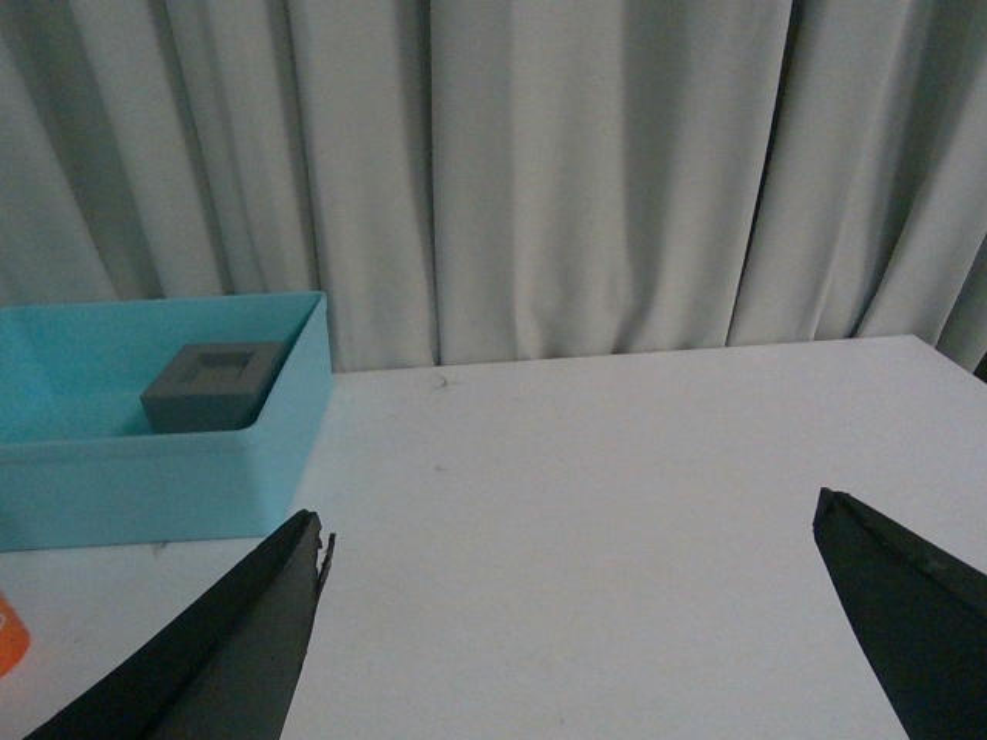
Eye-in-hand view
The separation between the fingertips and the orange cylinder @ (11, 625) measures 16.6 in.
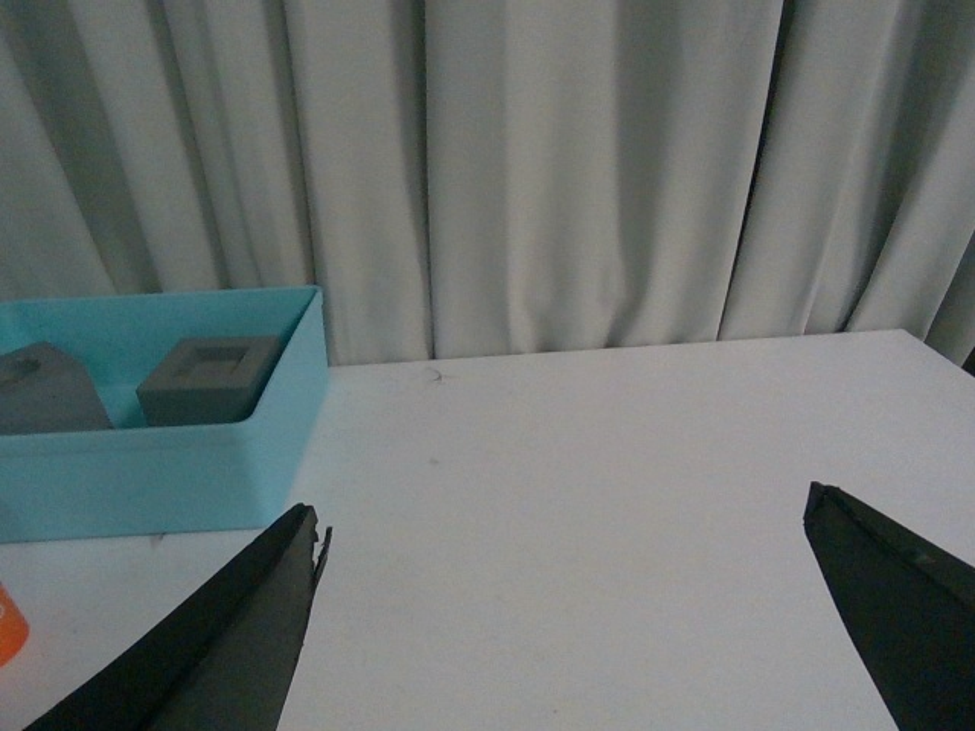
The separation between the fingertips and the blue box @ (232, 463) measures 14.7 in.
